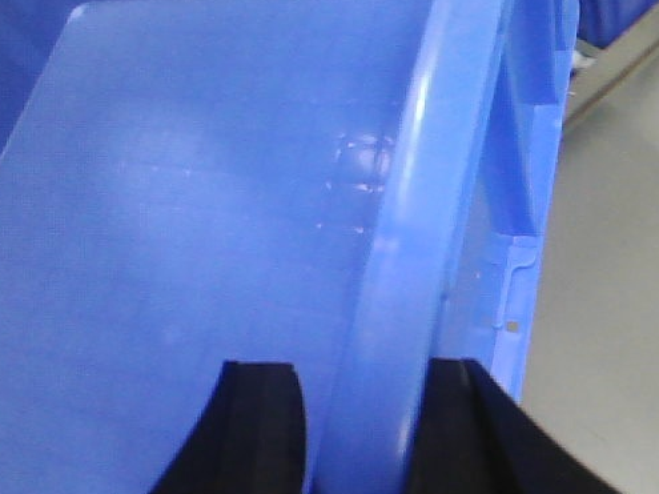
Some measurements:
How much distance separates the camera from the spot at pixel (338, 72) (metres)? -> 0.336
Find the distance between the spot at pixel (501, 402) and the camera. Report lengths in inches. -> 4.0
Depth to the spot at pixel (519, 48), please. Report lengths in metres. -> 0.249
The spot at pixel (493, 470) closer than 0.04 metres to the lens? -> no
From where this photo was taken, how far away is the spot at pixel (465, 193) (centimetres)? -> 12.9
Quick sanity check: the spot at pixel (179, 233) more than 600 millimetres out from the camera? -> no
